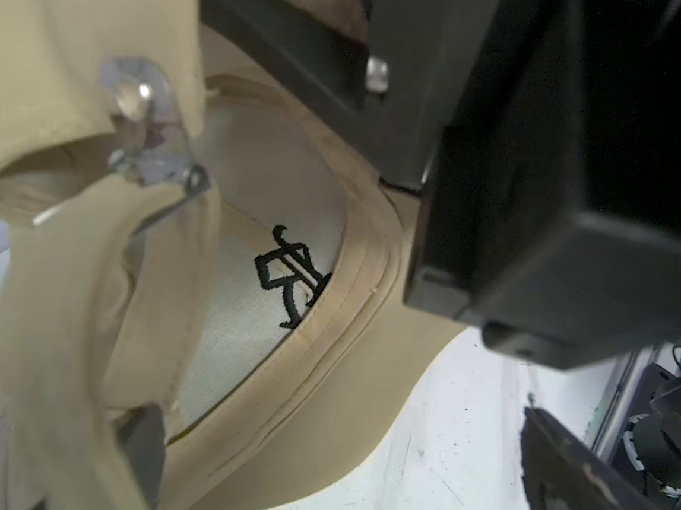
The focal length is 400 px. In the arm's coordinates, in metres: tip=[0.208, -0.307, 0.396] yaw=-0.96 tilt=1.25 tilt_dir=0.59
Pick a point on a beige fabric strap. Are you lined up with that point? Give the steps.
Beige fabric strap: pixel (85, 459)
Spot straight below the gripper: below the picture
Error right in the picture ~ -0.041 m
Error up in the picture ~ -0.014 m, after correcting for the viewing angle (in raw pixels, the point is above the landing spot)
Picture right, in the arm's axes = (cos(yaw), sin(yaw)) = (cos(-0.96), sin(-0.96)) = (0.574, -0.819)
Picture up, in the arm's axes = (-sin(yaw), cos(yaw)) = (0.819, 0.574)
Move = error right * picture right + error up * picture up = -0.041 * (0.574, -0.819) + (-0.014) * (0.819, 0.574) = (-0.035, 0.026) m
Goal = tip + move = (0.208, -0.307) + (-0.035, 0.026) = (0.173, -0.281) m
Distance to move = sqrt((-0.035)**2 + 0.026**2) = 0.044 m
Lined up (within 0.02 m)? 0.044 >= 0.02, so no
